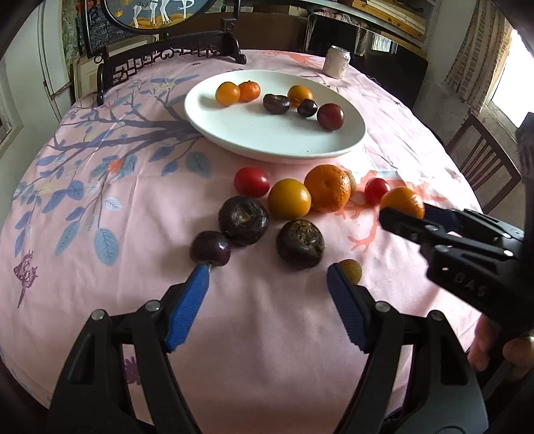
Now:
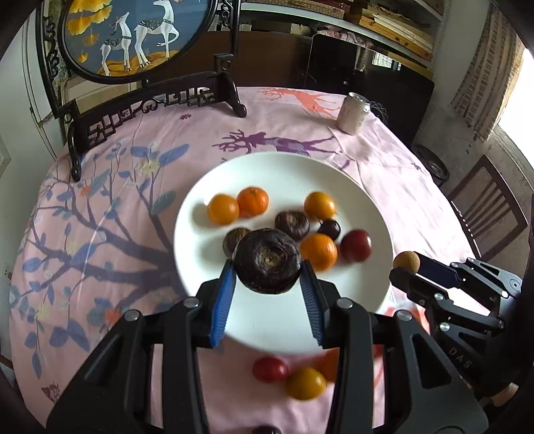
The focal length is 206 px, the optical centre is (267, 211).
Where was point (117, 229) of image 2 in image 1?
[135, 117]
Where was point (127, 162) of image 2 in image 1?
[147, 86]
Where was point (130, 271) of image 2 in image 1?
[142, 134]
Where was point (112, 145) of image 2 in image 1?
[133, 81]
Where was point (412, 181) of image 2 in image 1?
[391, 110]
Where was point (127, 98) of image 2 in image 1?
[150, 47]
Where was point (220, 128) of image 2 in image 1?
[225, 67]
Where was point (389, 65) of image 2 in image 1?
[387, 49]
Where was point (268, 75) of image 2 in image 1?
hidden
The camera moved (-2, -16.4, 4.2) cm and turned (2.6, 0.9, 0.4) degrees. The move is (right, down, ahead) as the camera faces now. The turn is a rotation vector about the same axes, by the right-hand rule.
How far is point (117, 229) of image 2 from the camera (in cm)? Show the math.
In image 1: (135, 117)
Lens distortion: too large to triangulate
Depth ~ 22.1 cm
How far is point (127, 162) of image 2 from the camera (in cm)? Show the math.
In image 1: (147, 86)
Lens distortion: too large to triangulate
Depth ~ 28.9 cm
